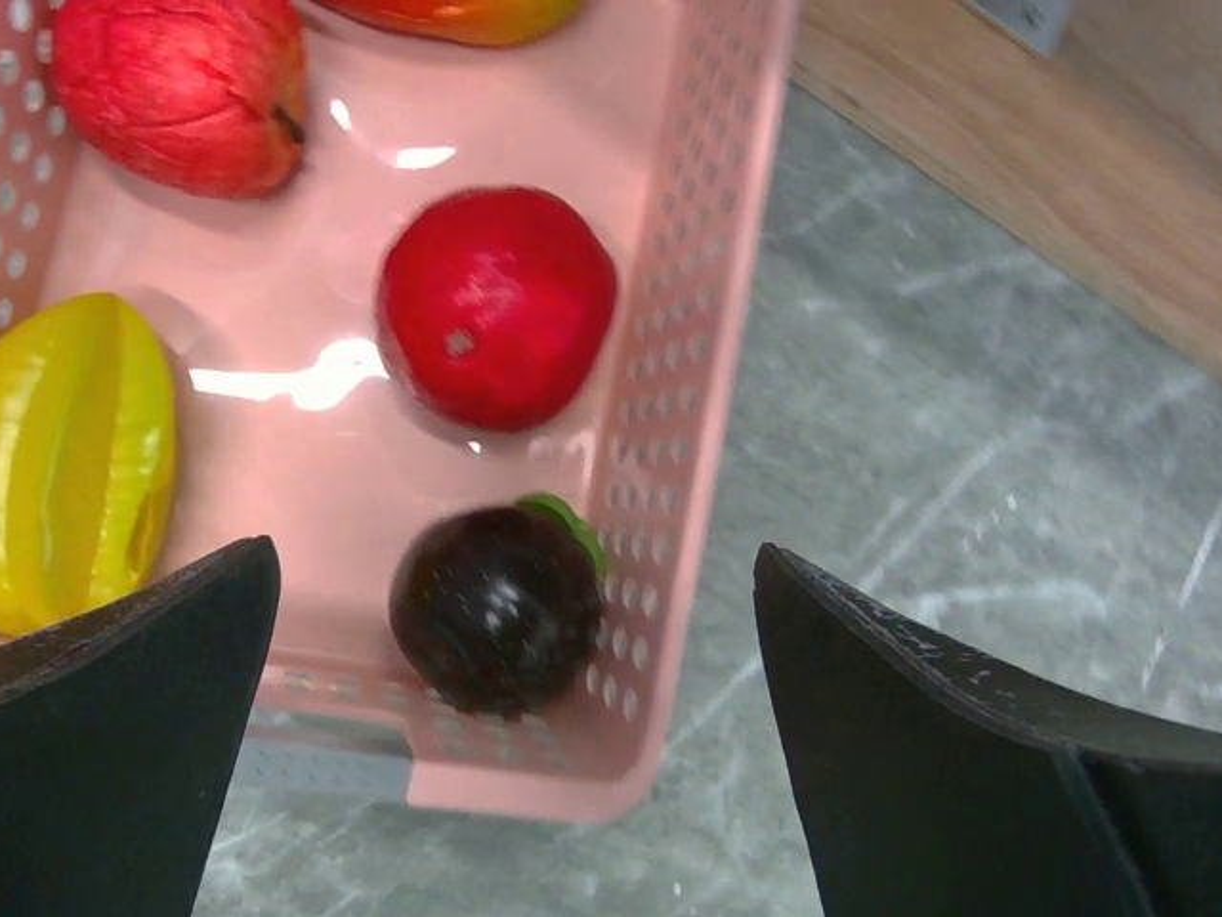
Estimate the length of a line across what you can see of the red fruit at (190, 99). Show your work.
Actual size ≈ 6.6 cm
Edge pixels: (60, 99), (304, 99)
Size in pixels = 304 - 60 = 244 px
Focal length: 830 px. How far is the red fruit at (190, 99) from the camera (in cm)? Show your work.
Distance = focal length · actual size / size in pixels = 830 · 6.6 / 244 = 22.5 cm
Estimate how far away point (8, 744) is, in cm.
7.5
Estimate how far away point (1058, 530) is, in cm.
35.2
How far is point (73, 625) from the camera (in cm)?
10.0
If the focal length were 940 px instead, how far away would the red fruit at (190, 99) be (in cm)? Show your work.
Distance = focal length · actual size / size in pixels = 940 · 6.6 / 244 = 25.4 cm
